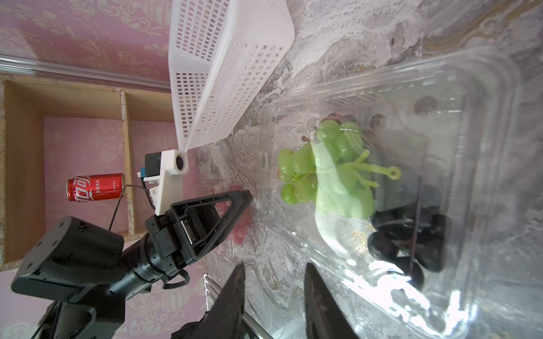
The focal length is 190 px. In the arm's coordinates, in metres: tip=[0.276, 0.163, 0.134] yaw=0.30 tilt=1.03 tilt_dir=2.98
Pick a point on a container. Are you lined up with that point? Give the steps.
Container: at (430, 111)
Going straight down, the gripper lands at: (393, 224)
Offset right in the picture ≈ 0.022 m
Offset up in the picture ≈ 0.086 m
Picture right, in the arm's axes = (cos(yaw), sin(yaw)) = (cos(0.30), sin(0.30)) = (0.955, 0.296)
Picture up, in the arm's axes = (-sin(yaw), cos(yaw)) = (-0.296, 0.955)
Move = offset right · picture right + offset up · picture up = 0.022 · (0.955, 0.296) + 0.086 · (-0.296, 0.955) = (-0.004, 0.089) m
Goal = tip + move = (0.276, 0.163) + (-0.004, 0.089) = (0.272, 0.252) m
Distance to move = √((-0.004)² + 0.089²) = 0.089 m
Lined up (within 0.02 m)? 0.089 ≥ 0.02, so no
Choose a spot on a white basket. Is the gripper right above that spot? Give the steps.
White basket: at (230, 38)
Going straight down, the gripper lands at: (393, 224)
Offset right in the picture ≈ -0.100 m
Offset up in the picture ≈ 0.155 m
Picture right, in the arm's axes = (cos(yaw), sin(yaw)) = (cos(0.30), sin(0.30)) = (0.955, 0.296)
Picture up, in the arm's axes = (-sin(yaw), cos(yaw)) = (-0.296, 0.955)
Move = offset right · picture right + offset up · picture up = -0.100 · (0.955, 0.296) + 0.155 · (-0.296, 0.955) = (-0.141, 0.118) m
Goal = tip + move = (0.276, 0.163) + (-0.141, 0.118) = (0.135, 0.281) m
Distance to move = √((-0.141)² + 0.118²) = 0.184 m
Lined up (within 0.02 m)? 0.184 ≥ 0.02, so no
